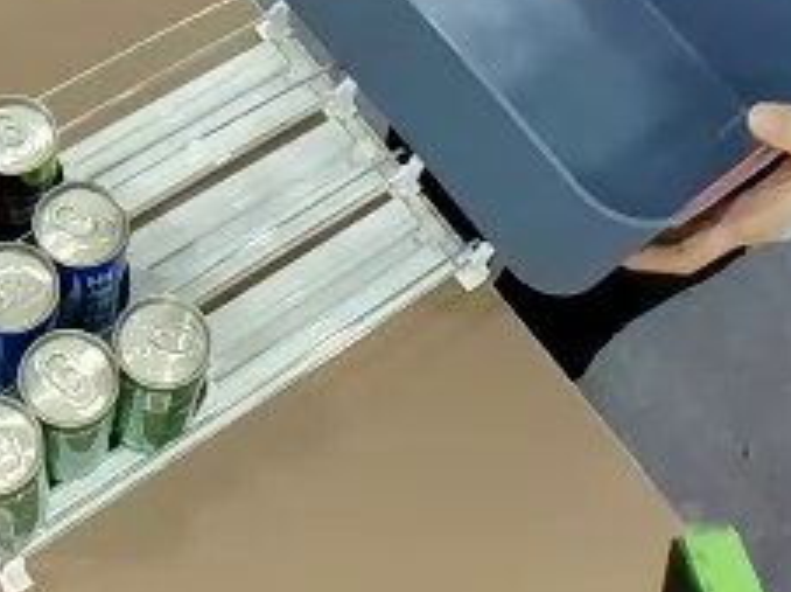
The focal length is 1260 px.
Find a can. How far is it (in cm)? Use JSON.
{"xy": [68, 380], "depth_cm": 62.6}
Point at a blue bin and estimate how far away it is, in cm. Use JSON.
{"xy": [565, 22], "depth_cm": 68.7}
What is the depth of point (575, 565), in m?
0.768
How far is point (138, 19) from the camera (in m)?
0.898
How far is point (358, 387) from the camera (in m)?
0.800
